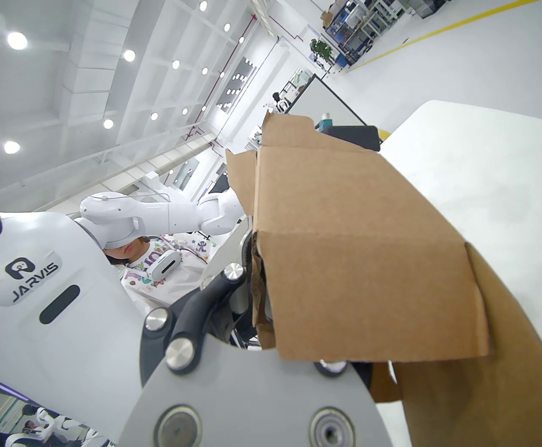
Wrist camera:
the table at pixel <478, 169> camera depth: 0.27 m.
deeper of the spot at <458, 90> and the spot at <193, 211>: The spot at <458, 90>.
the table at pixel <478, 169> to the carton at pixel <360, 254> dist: 0.36 m.
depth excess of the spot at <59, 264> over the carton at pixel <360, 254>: 0.24 m.
